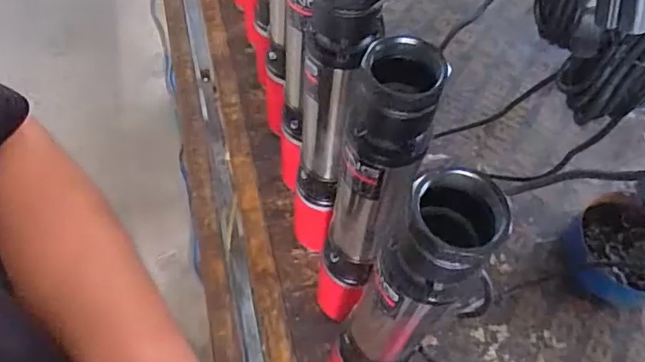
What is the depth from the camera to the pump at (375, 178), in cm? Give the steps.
Edges: (415, 37), (332, 320)
Actual size across the line of sight ~ 27.7 cm
Size in the image = sqrt((415 - 332)**2 + (320 - 37)**2) = 295 px
Focal length ~ 550 px
Distance from the camera = focal length * actual size / size in the image = 550 * 27.7 / 295 = 51.6 cm
